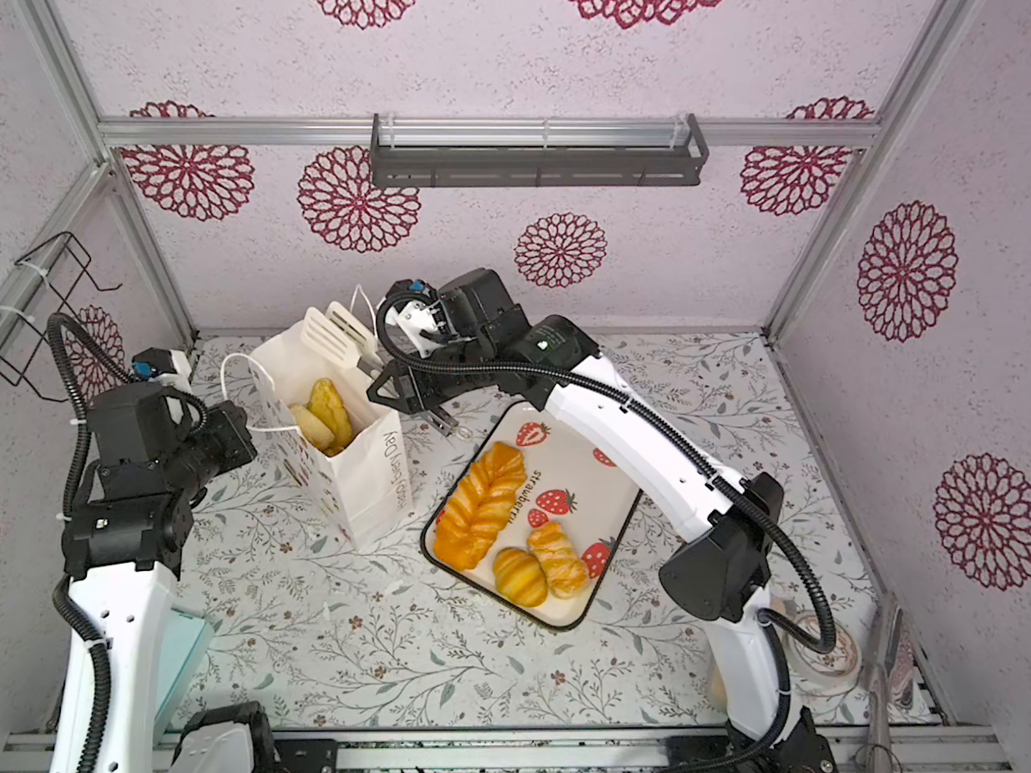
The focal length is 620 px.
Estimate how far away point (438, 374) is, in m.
0.685
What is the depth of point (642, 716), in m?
0.803
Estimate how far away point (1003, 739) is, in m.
0.777
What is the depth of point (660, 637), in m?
0.865
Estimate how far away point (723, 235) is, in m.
1.125
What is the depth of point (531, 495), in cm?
100.8
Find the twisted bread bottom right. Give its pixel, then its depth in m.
(566, 573), 0.881 m
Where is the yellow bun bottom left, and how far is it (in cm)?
(520, 577), 87.4 cm
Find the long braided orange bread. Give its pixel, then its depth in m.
(475, 515), 0.955 m
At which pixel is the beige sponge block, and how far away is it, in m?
(719, 698), 0.781 m
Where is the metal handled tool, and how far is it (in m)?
(889, 617), 0.863 m
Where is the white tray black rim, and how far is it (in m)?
(523, 515), 0.988 m
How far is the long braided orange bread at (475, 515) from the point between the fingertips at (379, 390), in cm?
29.1
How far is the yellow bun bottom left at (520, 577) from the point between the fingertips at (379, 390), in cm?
33.7
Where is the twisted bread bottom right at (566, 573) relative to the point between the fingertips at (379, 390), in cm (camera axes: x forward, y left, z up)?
10.4, -25.3, -26.0
